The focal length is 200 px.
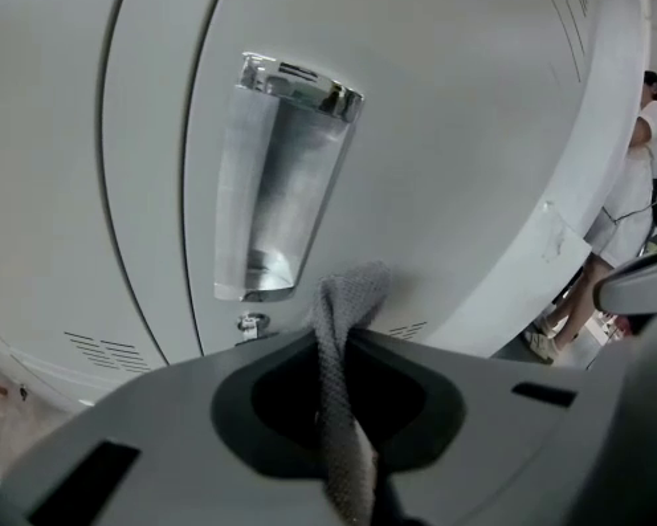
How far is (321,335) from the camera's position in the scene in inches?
3.77

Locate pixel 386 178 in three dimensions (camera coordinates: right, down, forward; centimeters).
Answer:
(2.4, -3.5, 7.7)

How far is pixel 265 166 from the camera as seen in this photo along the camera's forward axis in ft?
0.197

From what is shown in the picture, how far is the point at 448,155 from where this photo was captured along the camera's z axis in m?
0.077

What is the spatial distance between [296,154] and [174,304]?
96 mm

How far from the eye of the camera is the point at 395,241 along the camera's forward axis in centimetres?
10.7

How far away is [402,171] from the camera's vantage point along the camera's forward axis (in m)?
0.077

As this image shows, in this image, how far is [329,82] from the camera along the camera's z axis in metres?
0.046

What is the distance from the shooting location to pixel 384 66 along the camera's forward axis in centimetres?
4.6

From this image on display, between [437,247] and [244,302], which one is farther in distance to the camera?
[437,247]

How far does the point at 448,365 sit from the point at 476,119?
4.31 inches

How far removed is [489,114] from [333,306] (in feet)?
0.420

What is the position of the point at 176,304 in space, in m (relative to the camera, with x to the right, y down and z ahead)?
(-0.079, 0.023, 0.090)

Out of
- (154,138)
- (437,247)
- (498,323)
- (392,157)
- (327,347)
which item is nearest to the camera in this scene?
(154,138)

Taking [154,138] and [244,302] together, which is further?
[244,302]

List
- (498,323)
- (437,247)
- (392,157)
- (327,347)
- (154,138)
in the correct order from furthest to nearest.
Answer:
(498,323)
(437,247)
(327,347)
(392,157)
(154,138)

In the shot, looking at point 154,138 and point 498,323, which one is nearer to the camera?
point 154,138

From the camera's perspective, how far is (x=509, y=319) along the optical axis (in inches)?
7.54

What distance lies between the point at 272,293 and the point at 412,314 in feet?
0.486

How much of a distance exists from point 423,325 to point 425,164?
0.673 ft

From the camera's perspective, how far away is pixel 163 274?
0.250 ft

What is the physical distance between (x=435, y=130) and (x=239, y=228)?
91mm

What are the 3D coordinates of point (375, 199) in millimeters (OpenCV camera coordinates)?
(21, -28, 83)
